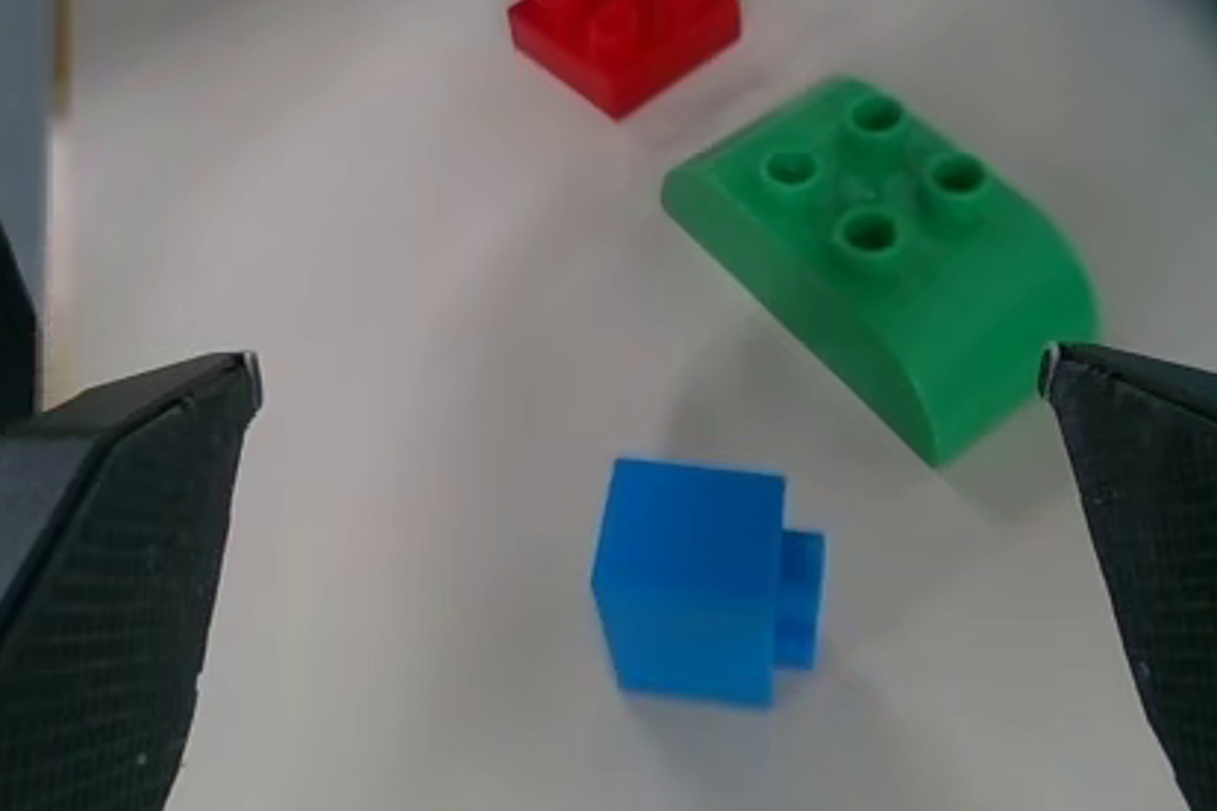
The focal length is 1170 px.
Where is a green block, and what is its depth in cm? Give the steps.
Position in the image: (874, 236)
Edges: (800, 337), (974, 158)
Size in pixels = √((974 - 800)² + (337 - 158)²) = 250 px
Actual size ≈ 3.7 cm
Depth = focal length · actual size / size in pixels = 1170 · 3.7 / 250 = 17.3 cm
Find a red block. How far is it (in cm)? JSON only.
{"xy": [621, 22], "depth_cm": 21.5}
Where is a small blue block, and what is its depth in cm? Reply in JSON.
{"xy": [706, 586], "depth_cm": 12.6}
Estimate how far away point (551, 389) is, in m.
0.187
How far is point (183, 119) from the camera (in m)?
0.230
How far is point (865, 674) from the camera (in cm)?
15.4
